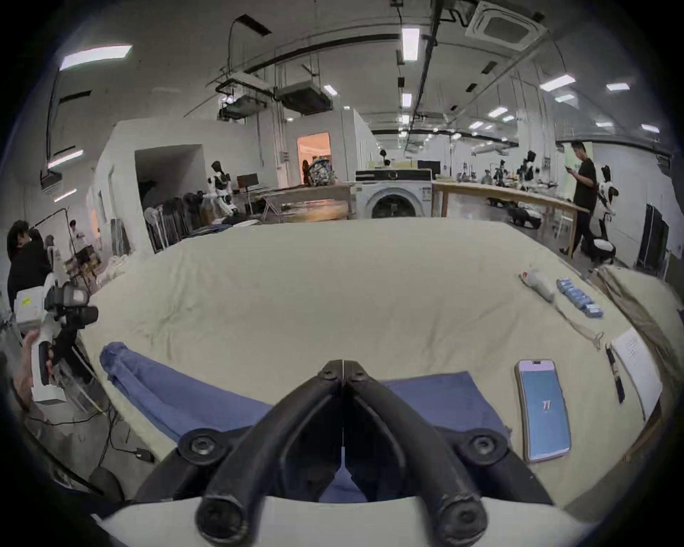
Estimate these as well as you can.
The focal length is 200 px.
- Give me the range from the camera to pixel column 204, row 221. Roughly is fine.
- Its depth is about 420 centimetres.
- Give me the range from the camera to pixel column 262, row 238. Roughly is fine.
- Its depth is about 89 centimetres.
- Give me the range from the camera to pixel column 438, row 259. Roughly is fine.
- Its depth is about 53 centimetres.
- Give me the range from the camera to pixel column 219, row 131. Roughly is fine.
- Its depth is about 405 centimetres.
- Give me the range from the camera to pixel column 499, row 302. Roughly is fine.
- Its depth is about 33 centimetres.
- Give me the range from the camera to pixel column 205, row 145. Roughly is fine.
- Its depth is about 375 centimetres.
